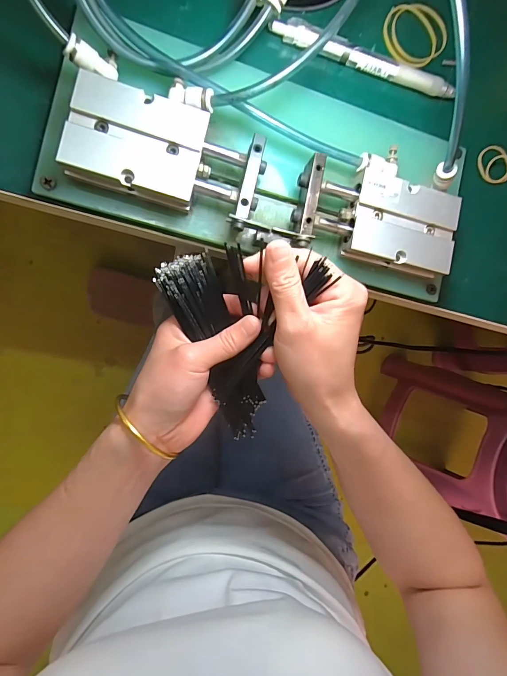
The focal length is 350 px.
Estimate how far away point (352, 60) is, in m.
0.241
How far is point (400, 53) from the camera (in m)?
0.258
